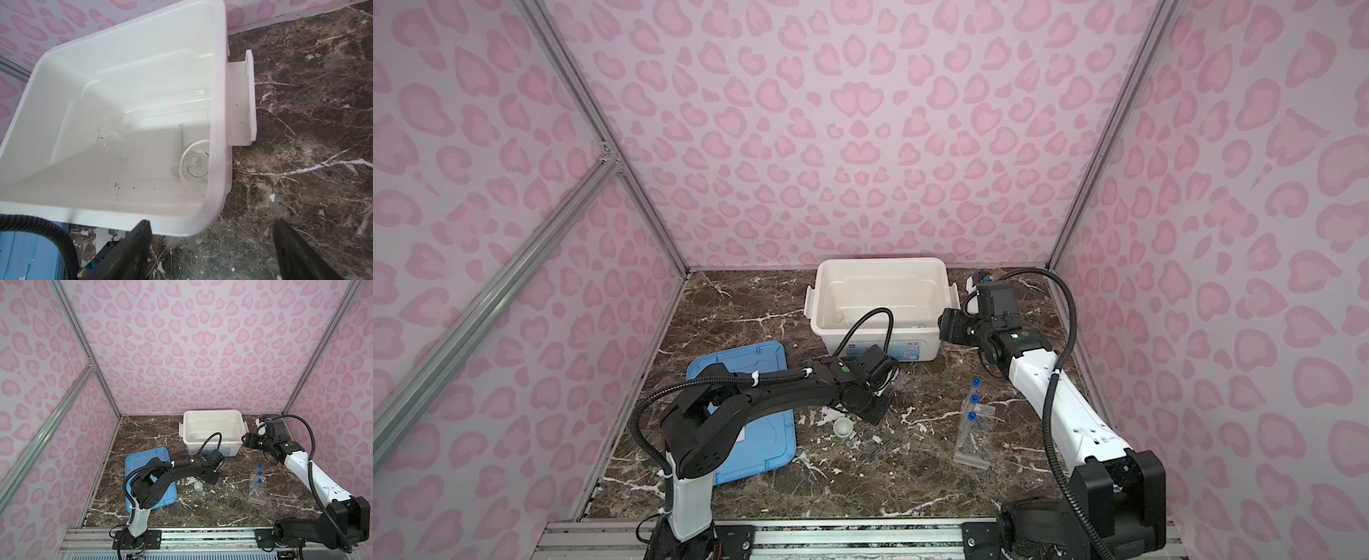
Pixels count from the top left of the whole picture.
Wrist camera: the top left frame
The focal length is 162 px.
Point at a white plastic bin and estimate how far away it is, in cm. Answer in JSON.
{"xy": [101, 211], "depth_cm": 14.3}
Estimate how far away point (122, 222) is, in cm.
13.3
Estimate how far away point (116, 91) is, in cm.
33.1
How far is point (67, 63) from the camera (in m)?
0.273
